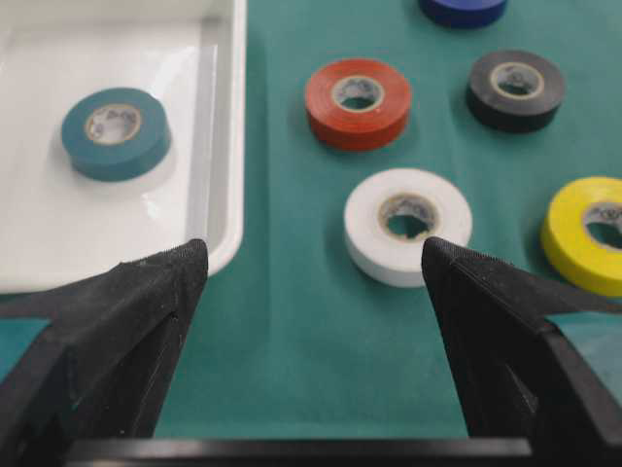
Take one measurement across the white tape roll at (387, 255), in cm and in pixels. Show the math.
Physical size ≈ 7.9 cm
Edge pixels: (358, 266), (448, 181)
Size in pixels = √((448 - 358)² + (266 - 181)²) = 124 px
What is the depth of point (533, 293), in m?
0.114
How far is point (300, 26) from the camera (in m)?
0.502
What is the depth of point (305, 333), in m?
0.352
